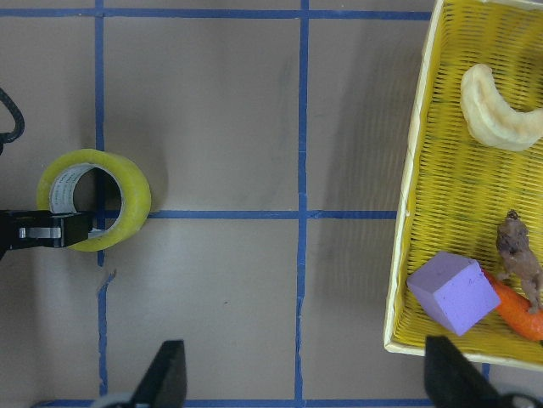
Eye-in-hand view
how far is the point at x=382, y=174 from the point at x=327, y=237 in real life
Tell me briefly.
Looks like 101 mm.
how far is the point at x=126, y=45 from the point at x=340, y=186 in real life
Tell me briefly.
Looks like 302 mm.
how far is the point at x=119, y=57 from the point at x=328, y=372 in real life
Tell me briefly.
Looks like 458 mm.
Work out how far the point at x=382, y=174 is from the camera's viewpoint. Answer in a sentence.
It's roughly 476 mm from the lens.
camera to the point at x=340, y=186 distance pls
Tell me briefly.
Somewhere near 476 mm.
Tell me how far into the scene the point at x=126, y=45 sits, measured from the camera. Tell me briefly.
461 mm, roughly.
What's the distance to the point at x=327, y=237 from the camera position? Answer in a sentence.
The camera is 480 mm from the point at x=327, y=237.
